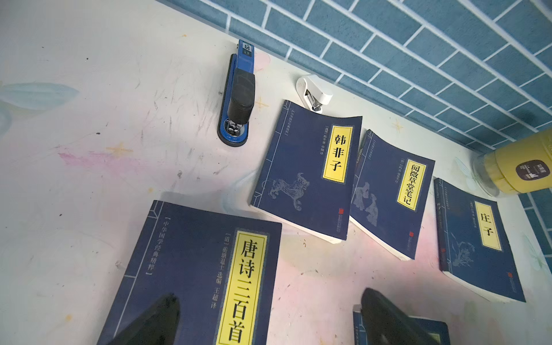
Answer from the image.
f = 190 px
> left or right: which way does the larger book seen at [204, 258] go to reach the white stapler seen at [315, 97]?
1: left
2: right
2
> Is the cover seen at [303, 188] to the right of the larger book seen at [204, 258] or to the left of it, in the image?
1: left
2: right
2
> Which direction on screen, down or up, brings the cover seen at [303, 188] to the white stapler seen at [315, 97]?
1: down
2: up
2
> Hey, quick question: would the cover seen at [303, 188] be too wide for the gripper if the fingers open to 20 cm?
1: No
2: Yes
1
